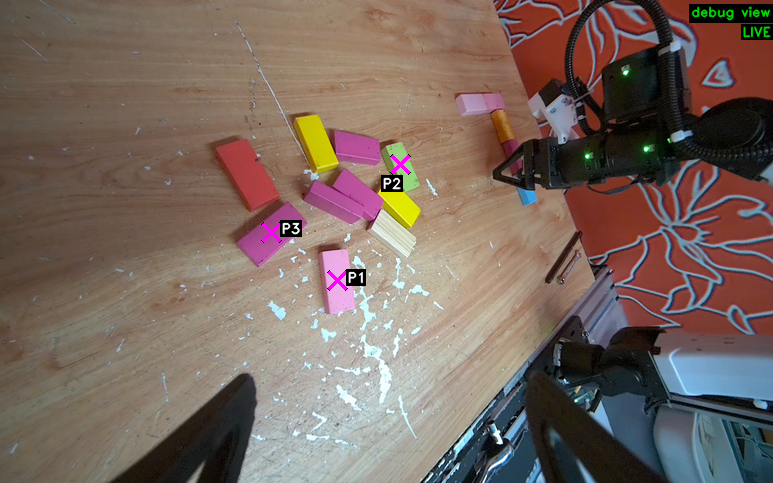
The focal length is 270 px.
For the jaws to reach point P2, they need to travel 0.5 in right, 0.2 in up and 11.4 in forward.
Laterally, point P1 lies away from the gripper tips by 2.2 in left.
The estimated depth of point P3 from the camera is 10.0 in.
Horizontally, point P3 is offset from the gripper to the left.
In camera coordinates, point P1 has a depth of 11.0 in.
